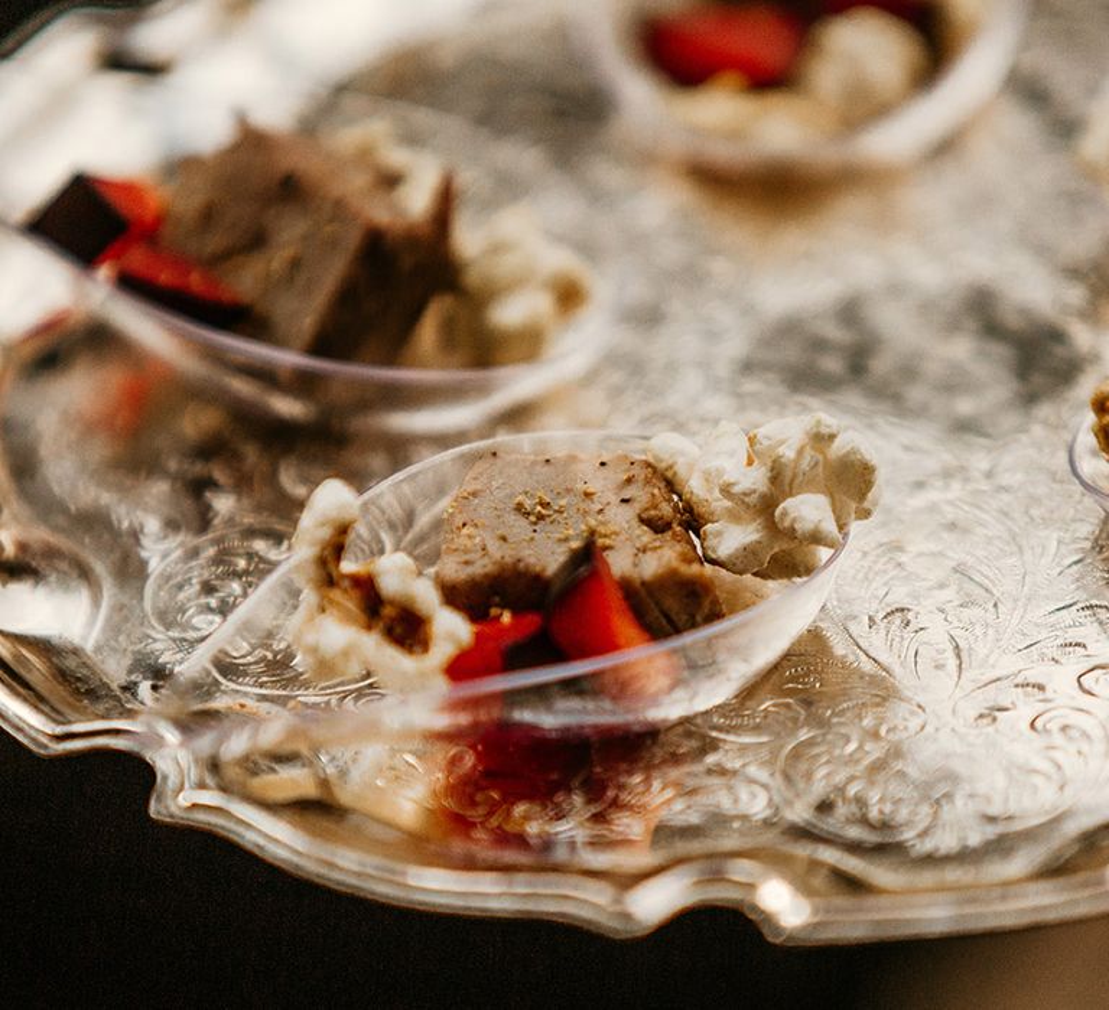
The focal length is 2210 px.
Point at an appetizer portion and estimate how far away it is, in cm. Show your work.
Pixel: (581, 557)
Edge pixels: (290, 631), (875, 484)
Size in the image = √((875 - 290)² + (631 - 484)²) = 603 px
Real size ≈ 8.4 cm
Distance = focal length × real size / size in the image = 2210 × 8.4 / 603 = 30.8 cm
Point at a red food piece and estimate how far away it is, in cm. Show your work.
Pixel: (608, 632)
Edge pixels: (569, 582), (656, 697)
Size in the image = √((656 - 569)² + (697 - 582)²) = 144 px
Real size ≈ 2.0 cm
Distance = focal length × real size / size in the image = 2210 × 2.0 / 144 = 30.7 cm
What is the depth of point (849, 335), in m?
0.391
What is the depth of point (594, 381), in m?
0.384
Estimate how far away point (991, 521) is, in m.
0.347
